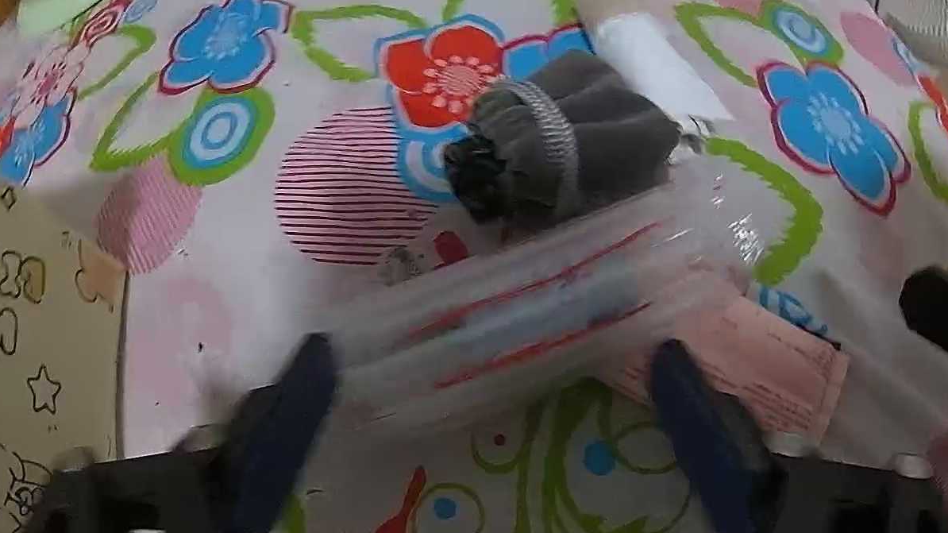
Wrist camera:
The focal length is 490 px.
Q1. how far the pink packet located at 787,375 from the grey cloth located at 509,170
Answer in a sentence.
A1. In the real scene, the pink packet located at 787,375 and the grey cloth located at 509,170 are separated by 0.097 meters, point to point.

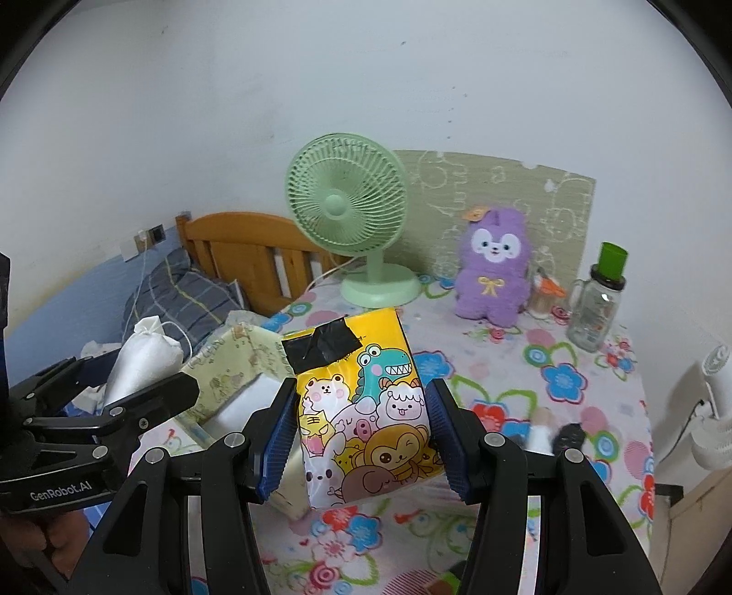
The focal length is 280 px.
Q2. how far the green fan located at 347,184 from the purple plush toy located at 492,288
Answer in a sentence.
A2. In the real scene, the green fan located at 347,184 and the purple plush toy located at 492,288 are separated by 0.291 meters, point to point.

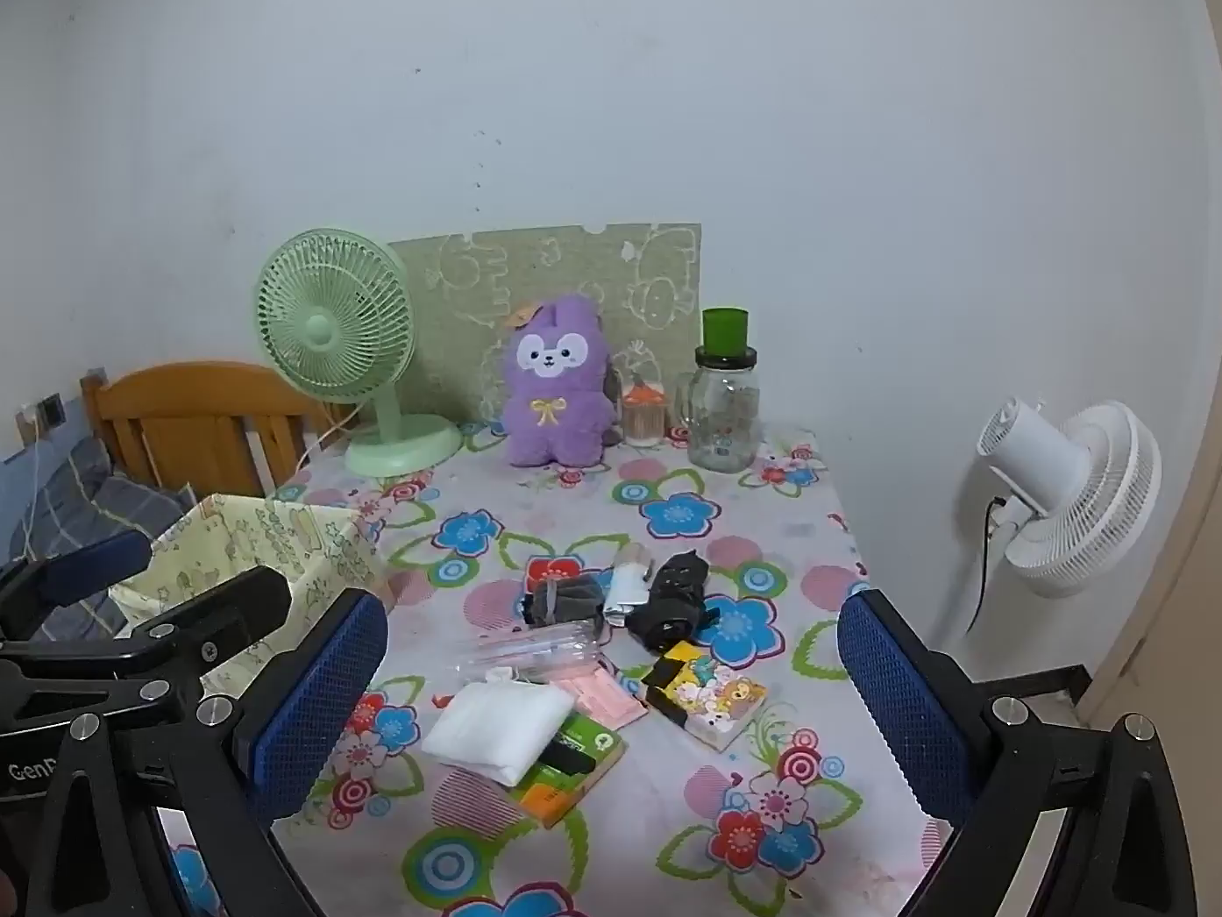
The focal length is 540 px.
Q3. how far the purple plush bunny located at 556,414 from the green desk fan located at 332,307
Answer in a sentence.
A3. In the real scene, the purple plush bunny located at 556,414 and the green desk fan located at 332,307 are separated by 0.291 meters, point to point.

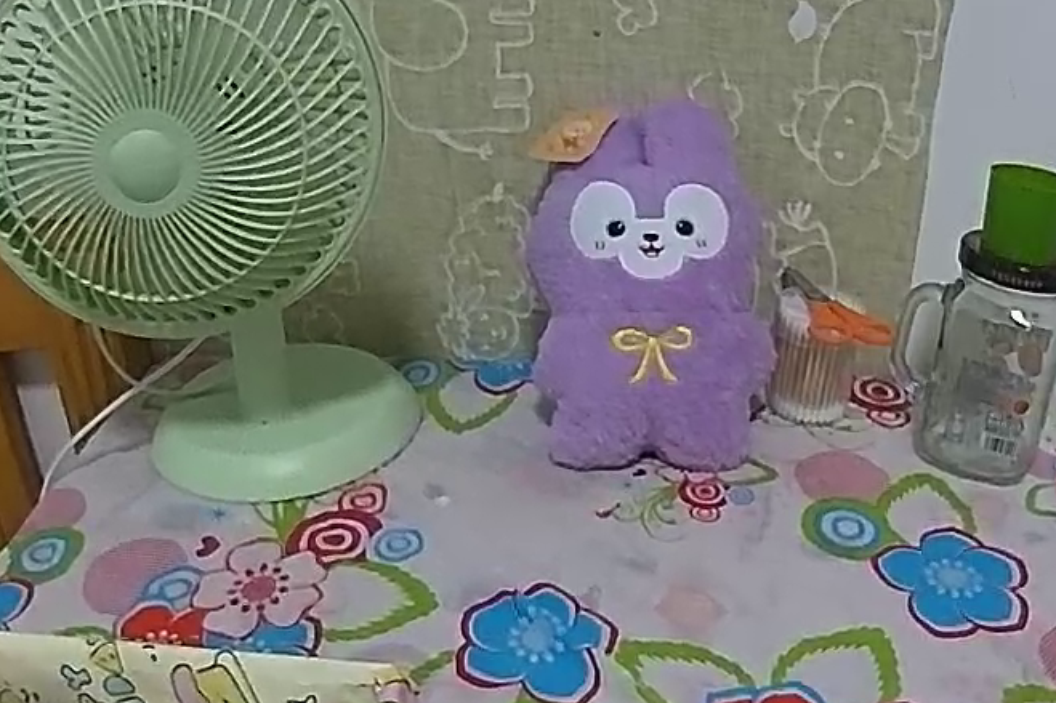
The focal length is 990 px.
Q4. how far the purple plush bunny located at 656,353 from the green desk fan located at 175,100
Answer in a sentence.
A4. In the real scene, the purple plush bunny located at 656,353 and the green desk fan located at 175,100 are separated by 0.289 meters, point to point.

